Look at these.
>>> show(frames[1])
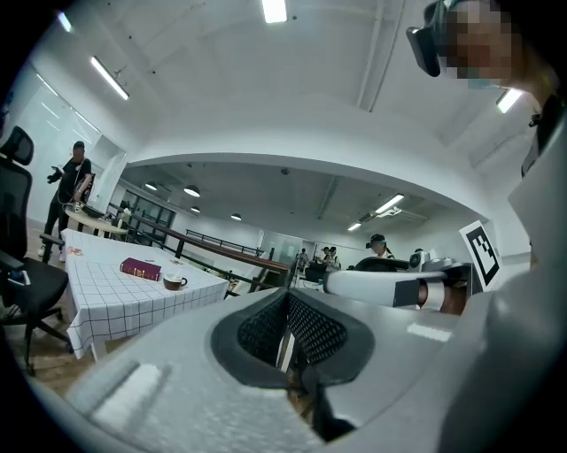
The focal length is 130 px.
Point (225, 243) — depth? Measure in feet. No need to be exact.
approx. 21 feet
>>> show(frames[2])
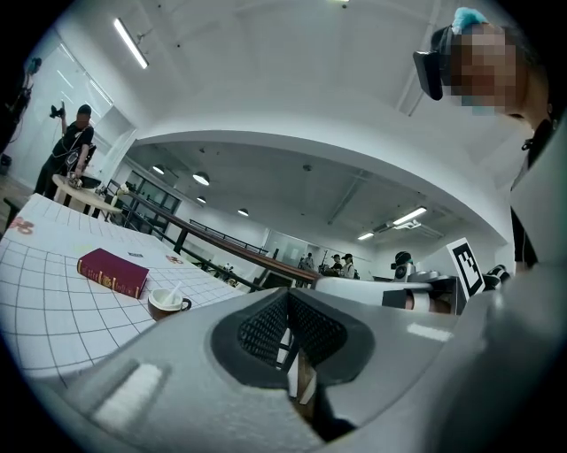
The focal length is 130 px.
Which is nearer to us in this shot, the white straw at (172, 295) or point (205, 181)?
the white straw at (172, 295)
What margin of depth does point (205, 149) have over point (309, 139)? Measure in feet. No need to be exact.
approx. 8 feet
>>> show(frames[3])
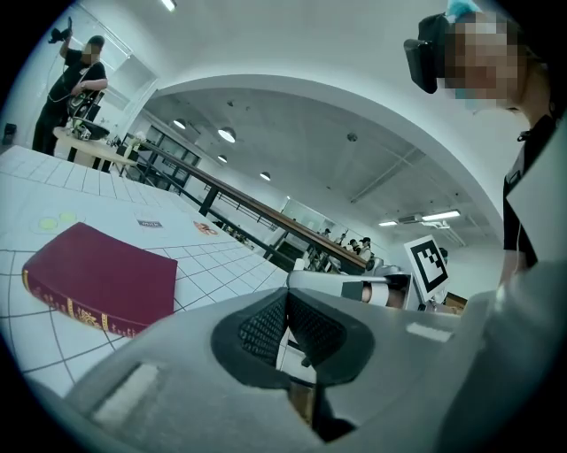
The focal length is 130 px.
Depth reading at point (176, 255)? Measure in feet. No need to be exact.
approx. 1 foot
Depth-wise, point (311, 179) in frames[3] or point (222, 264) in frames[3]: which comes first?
point (222, 264) in frames[3]
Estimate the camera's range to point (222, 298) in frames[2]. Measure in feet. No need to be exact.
approx. 2 feet
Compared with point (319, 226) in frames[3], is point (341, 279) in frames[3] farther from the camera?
no
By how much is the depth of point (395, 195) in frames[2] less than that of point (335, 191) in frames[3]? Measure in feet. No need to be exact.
7 feet
